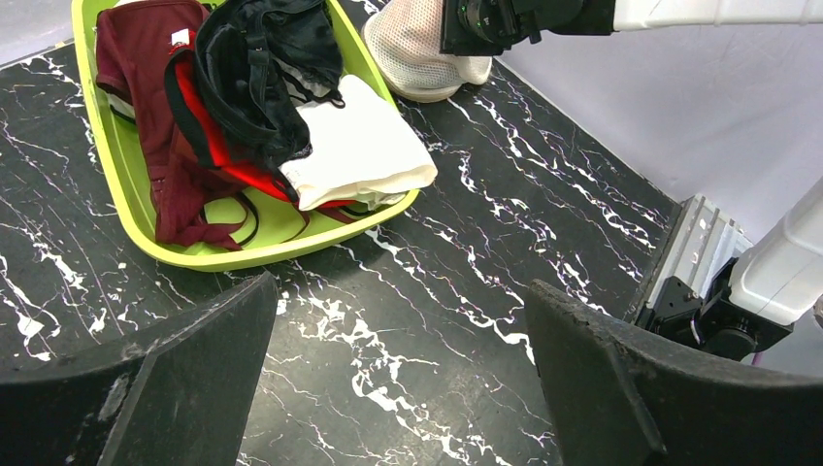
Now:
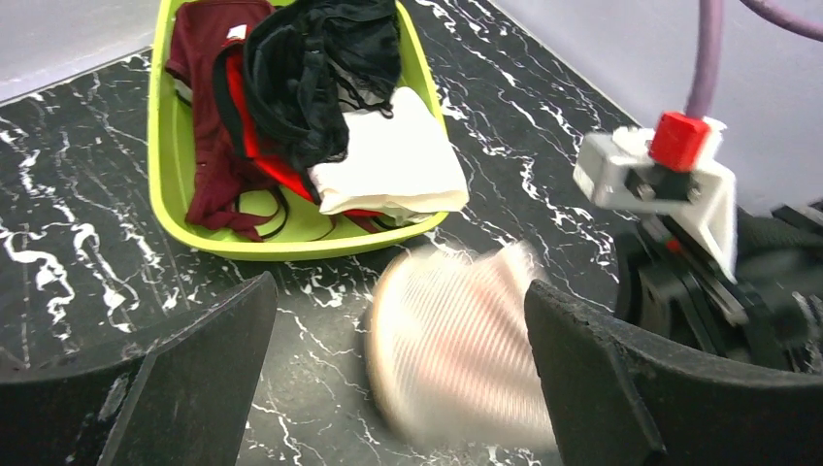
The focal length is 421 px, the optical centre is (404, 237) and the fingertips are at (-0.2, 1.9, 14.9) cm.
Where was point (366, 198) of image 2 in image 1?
[343, 188]
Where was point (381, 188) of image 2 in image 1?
[355, 176]
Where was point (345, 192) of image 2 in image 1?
[321, 186]
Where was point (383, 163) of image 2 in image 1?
[349, 151]
